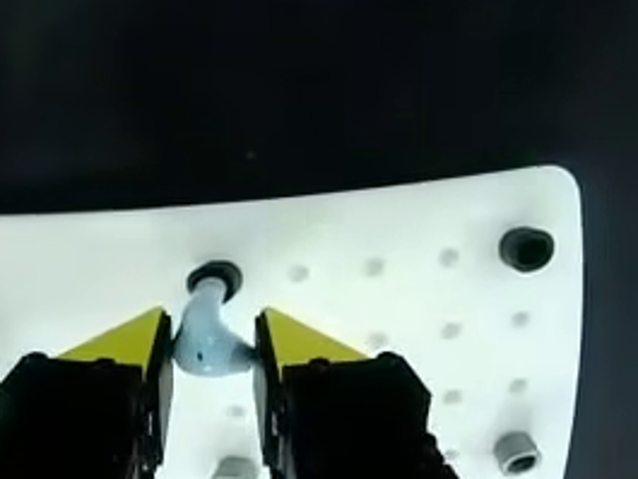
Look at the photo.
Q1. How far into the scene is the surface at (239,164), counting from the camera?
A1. 0.137 m.

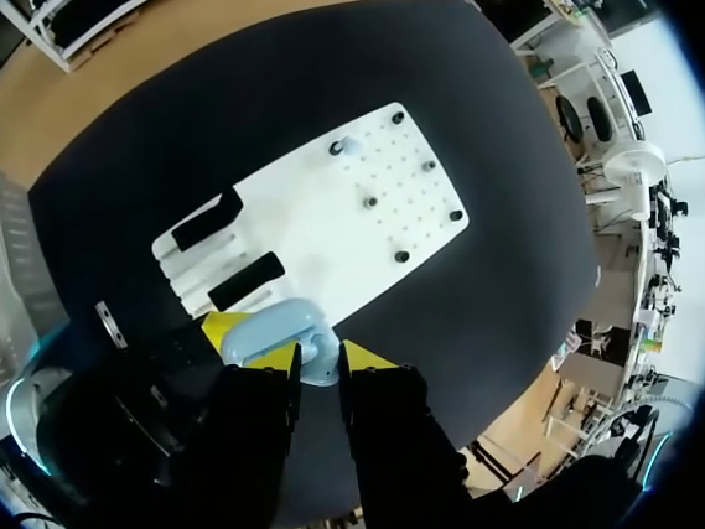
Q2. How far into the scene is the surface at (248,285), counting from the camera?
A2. 0.202 m.

